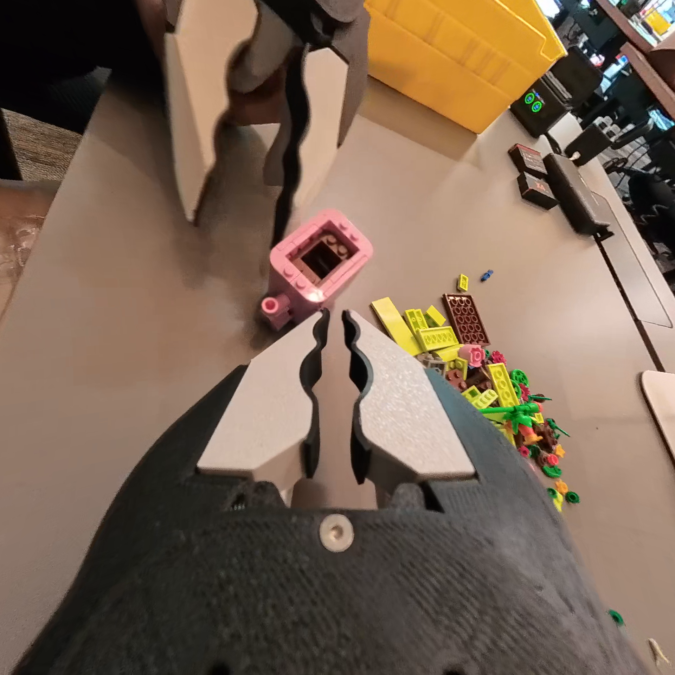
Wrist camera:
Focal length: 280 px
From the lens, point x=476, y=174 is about 34.7 centimetres away.
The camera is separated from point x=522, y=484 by 6.1 centimetres.
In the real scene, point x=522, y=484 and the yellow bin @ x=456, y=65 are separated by 42.9 centimetres, point to point.
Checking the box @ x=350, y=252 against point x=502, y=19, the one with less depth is the box @ x=350, y=252.
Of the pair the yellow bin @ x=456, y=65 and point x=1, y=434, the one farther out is the yellow bin @ x=456, y=65.
